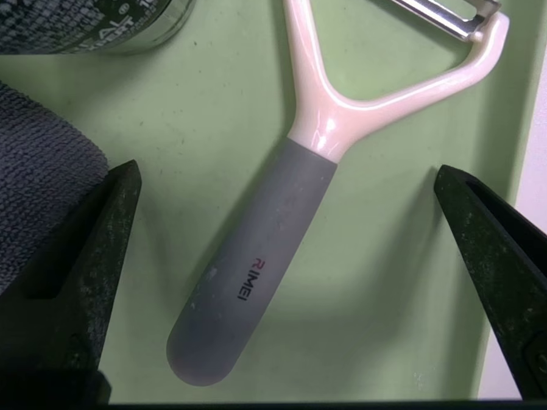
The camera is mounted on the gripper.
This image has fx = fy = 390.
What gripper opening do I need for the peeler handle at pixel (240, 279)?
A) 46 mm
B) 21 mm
B) 21 mm
